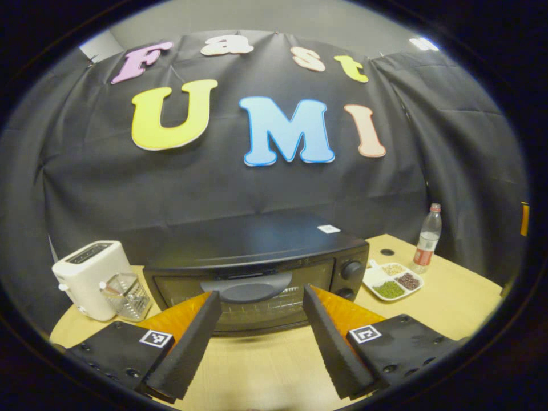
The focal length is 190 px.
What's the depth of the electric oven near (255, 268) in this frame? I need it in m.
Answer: 0.228
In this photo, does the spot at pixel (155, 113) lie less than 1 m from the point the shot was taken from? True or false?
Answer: True
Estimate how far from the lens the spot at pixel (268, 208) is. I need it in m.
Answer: 0.673
